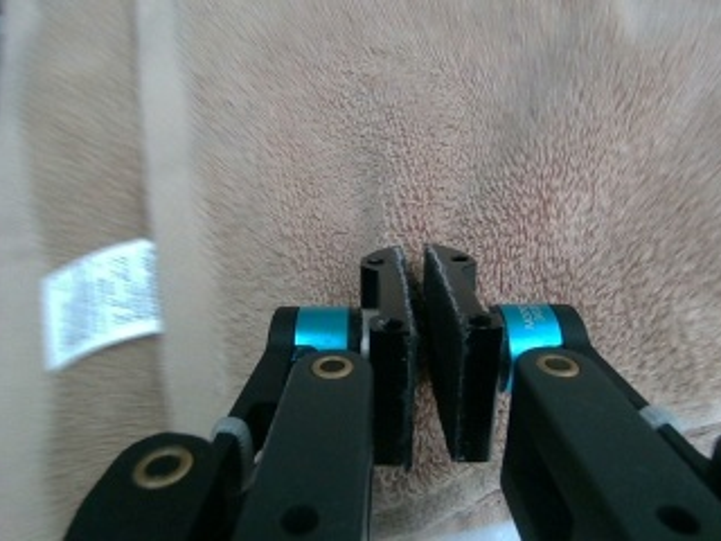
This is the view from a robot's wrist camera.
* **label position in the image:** [100, 298]
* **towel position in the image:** [584, 170]
